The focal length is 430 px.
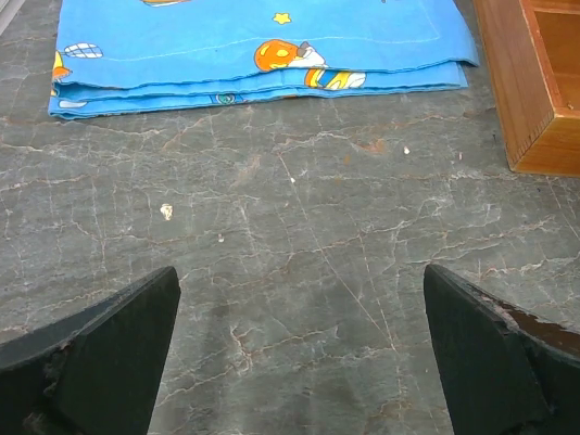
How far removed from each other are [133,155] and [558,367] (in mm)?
232

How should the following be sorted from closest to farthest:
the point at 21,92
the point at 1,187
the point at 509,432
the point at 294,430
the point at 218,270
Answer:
1. the point at 509,432
2. the point at 294,430
3. the point at 218,270
4. the point at 1,187
5. the point at 21,92

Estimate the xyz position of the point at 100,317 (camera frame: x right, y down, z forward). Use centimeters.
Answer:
(-4.5, 2.4, 10.1)

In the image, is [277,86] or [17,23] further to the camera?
[17,23]

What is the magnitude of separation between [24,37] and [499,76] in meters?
0.323

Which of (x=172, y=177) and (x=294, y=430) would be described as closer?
(x=294, y=430)

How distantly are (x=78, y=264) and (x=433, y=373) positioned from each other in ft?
0.587

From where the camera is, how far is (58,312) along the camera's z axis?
0.201m

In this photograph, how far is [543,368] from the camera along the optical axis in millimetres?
72

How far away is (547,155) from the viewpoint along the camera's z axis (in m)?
0.230

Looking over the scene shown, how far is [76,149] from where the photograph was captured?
24.9cm

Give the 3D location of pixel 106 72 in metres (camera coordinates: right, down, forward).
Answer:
(-0.113, -0.090, 0.266)

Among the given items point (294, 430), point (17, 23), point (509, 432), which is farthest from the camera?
point (17, 23)

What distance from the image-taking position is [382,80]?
10.88 inches

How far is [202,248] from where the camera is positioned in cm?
21.9

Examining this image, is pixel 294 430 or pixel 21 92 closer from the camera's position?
pixel 294 430

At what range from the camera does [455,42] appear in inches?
11.56

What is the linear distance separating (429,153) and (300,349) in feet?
0.458

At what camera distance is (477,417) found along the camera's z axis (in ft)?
0.332

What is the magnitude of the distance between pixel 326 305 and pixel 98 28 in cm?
23.7

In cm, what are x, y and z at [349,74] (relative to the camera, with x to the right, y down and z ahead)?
(3.9, -9.4, 27.6)

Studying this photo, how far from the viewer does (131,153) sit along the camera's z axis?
248mm

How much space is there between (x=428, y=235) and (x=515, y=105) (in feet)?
0.330
